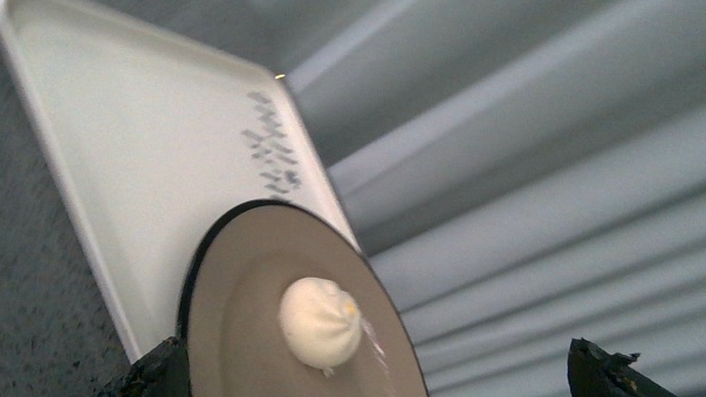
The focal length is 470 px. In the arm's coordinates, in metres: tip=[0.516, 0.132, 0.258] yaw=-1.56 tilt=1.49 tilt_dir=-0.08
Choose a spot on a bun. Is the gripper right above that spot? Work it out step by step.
Bun: pixel (321, 323)
Spot straight below the gripper: below the picture
Offset right in the picture ≈ 0.087 m
Offset up in the picture ≈ 0.126 m
Picture right, in the arm's axes = (cos(yaw), sin(yaw)) = (cos(-1.56), sin(-1.56)) = (0.011, -1.000)
Picture up, in the arm's axes = (-sin(yaw), cos(yaw)) = (1.000, 0.011)
Move = offset right × picture right + offset up × picture up = 0.087 × (0.011, -1.000) + 0.126 × (1.000, 0.011) = (0.127, -0.086) m
Goal = tip + move = (0.516, 0.132) + (0.127, -0.086) = (0.643, 0.046) m
Distance to move = √(0.127² + (-0.086)²) = 0.153 m
Lined up (within 0.02 m)? 0.153 ≥ 0.02, so no
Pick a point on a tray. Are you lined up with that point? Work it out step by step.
Tray: pixel (134, 137)
Spot straight below the gripper: below the picture
Offset right in the picture ≈ -0.050 m
Offset up in the picture ≈ 0.204 m
Picture right, in the arm's axes = (cos(yaw), sin(yaw)) = (cos(-1.56), sin(-1.56)) = (0.011, -1.000)
Picture up, in the arm's axes = (-sin(yaw), cos(yaw)) = (1.000, 0.011)
Move = offset right × picture right + offset up × picture up = -0.050 × (0.011, -1.000) + 0.204 × (1.000, 0.011) = (0.203, 0.052) m
Goal = tip + move = (0.516, 0.132) + (0.203, 0.052) = (0.719, 0.184) m
Distance to move = √(0.203² + 0.052²) = 0.210 m
Lined up (within 0.02 m)? 0.210 ≥ 0.02, so no
